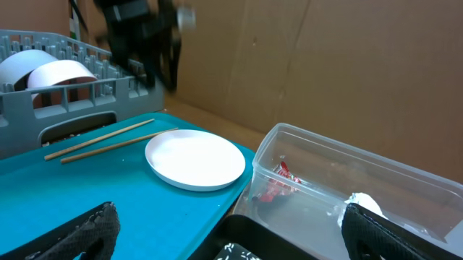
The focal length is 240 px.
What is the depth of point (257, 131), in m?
0.661
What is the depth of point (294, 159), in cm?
44.8
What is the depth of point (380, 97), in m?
0.508
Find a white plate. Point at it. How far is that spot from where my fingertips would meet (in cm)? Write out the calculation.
Where the fingertips would meet: at (228, 215), depth ~ 9.5 cm
White plate: at (197, 161), depth ~ 44.6 cm
Ahead = object depth - fingertip depth = 44.6 - 9.5 = 35.1 cm
Right of the fingertips ~ -6.1 cm
Down from the fingertips ~ 2.7 cm
Total distance = sqrt(ahead**2 + right**2 + down**2) = sqrt(35.1**2 + (-6.1)**2 + 2.7**2) = 35.7 cm
